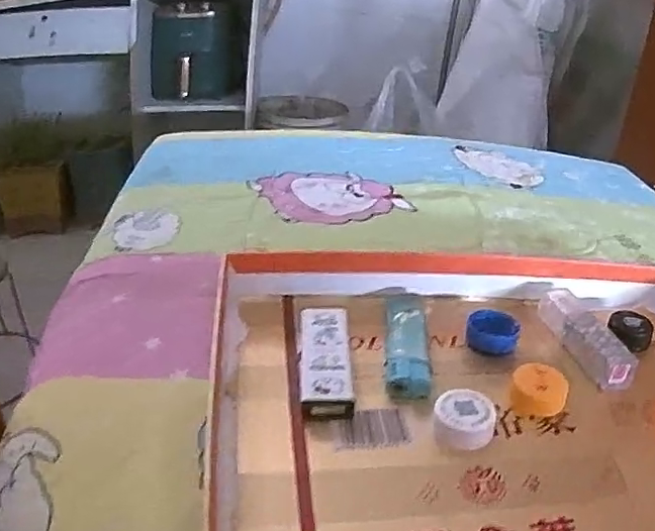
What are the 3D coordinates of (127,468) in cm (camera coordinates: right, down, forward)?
(-8.9, 8.4, 25.1)

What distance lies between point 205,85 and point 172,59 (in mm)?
127

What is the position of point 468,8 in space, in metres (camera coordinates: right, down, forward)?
(0.441, -0.893, 1.952)

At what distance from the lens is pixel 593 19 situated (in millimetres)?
1555

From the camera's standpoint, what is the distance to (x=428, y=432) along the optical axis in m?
0.28

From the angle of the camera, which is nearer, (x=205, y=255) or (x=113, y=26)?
(x=205, y=255)

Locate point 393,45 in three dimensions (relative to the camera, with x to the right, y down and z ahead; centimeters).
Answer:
(20.1, -75.5, 201.6)

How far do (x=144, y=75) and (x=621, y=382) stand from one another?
1.63 metres

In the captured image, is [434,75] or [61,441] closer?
[61,441]

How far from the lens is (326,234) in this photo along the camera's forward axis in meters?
0.45

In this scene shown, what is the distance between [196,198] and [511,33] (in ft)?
3.88

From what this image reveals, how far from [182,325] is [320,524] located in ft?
0.50

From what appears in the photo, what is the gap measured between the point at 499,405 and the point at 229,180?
12.90 inches

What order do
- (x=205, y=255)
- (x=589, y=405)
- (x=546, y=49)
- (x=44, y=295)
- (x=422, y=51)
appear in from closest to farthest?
(x=589, y=405) < (x=205, y=255) < (x=546, y=49) < (x=44, y=295) < (x=422, y=51)

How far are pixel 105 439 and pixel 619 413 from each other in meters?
0.26

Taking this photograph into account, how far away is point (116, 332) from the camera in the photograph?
13.16 inches

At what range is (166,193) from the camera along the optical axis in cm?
51.0

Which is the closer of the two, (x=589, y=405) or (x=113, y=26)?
(x=589, y=405)

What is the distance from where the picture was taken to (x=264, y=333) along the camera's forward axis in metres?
0.34

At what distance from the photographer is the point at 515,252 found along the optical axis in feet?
1.47

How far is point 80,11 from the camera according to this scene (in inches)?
57.45

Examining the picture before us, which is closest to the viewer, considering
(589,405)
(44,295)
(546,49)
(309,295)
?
(589,405)

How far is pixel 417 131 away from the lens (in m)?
1.38
